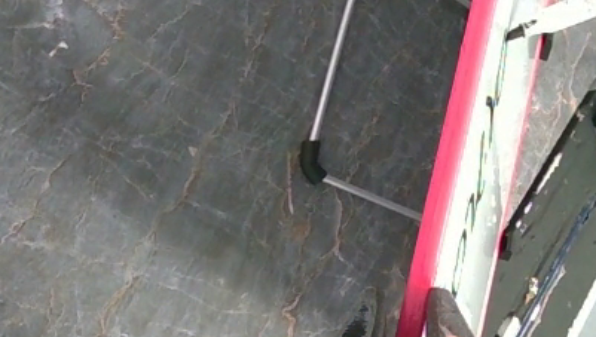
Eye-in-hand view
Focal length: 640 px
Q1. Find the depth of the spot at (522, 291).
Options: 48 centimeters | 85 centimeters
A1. 48 centimeters

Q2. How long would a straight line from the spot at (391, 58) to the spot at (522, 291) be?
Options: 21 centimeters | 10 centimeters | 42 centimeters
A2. 21 centimeters

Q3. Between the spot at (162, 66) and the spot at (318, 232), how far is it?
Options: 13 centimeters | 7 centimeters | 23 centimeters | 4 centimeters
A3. 13 centimeters

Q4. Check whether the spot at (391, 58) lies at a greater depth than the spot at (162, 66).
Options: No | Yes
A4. Yes

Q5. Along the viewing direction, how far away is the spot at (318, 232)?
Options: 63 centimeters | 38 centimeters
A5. 38 centimeters

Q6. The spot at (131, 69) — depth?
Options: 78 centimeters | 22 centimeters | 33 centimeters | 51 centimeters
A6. 33 centimeters

